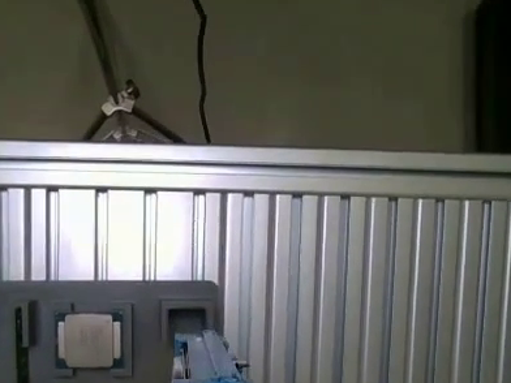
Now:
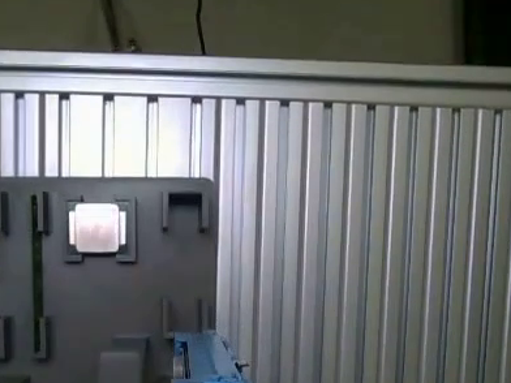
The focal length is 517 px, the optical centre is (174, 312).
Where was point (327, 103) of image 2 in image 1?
[344, 196]
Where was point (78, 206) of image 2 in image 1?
[68, 317]
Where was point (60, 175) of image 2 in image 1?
[48, 278]
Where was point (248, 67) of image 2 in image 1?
[256, 157]
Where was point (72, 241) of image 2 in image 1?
[61, 355]
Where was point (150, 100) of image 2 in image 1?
[148, 194]
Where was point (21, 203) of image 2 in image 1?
[5, 311]
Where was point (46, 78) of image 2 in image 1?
[31, 171]
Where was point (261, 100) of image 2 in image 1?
[271, 194]
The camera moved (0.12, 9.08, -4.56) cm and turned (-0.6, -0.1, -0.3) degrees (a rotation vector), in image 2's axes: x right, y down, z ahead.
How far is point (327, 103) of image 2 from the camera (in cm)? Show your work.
Match in image 1: (344, 196)
Lens distortion: small
With the camera's turn undone = (344, 196) rotated by (0.6, 0.1, 0.3) degrees = (346, 191)
Disparity in y = 191 - 103 = 88 px
Pixels from centre = 191 - 312 = -121 px
Depth = (focal length * move down - pixels from centre * move ahead) / disparity = (517 * 9.08 - (-121) * (-4.56)) / 88 = (4694.36 - 551.76) / 88 = 4142.6 / 88 = 47.1 cm
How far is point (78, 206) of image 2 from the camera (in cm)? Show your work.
Match in image 1: (68, 317)
Lens distortion: small
With the camera's turn undone = (68, 317) rotated by (0.6, 0.1, 0.3) degrees = (69, 311)
Disparity in y = 311 - 206 = 105 px
Pixels from centre = 311 - 312 = -1 px
Depth = (focal length * move down - pixels from centre * move ahead) / disparity = (517 * 9.08 - (-1) * (-4.56)) / 105 = (4694.36 - 4.56) / 105 = 4689.8 / 105 = 44.7 cm
